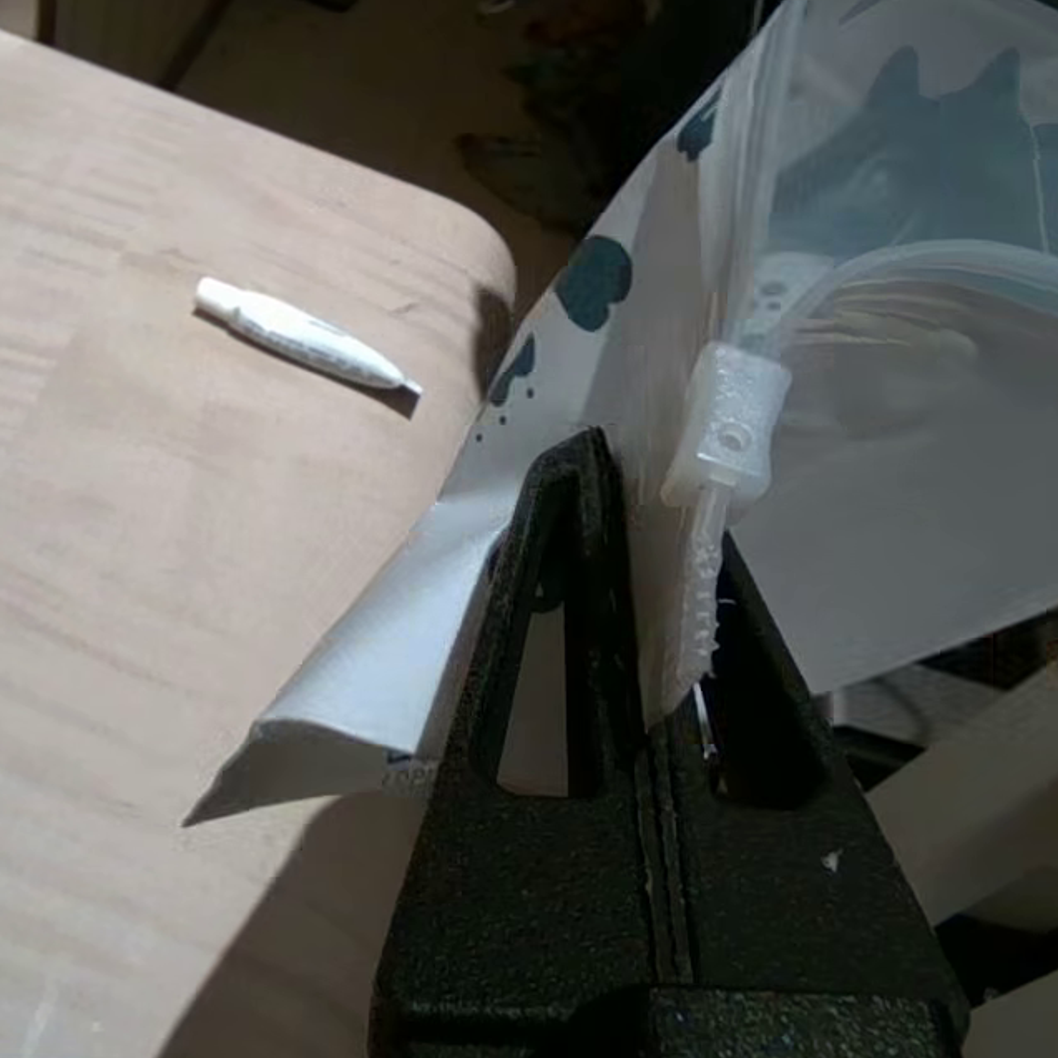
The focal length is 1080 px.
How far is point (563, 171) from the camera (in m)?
1.849
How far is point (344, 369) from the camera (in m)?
0.333
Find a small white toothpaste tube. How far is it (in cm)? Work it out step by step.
Pixel: (259, 314)
Endpoints: (198, 286), (415, 394)
Size in the image = sqrt((415 - 198)^2 + (394 - 286)^2) = 242 px
True size: about 7.4 cm
Depth = focal length * true size / size in the image = 1080 * 7.4 / 242 = 33.0 cm
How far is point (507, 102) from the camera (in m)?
1.945
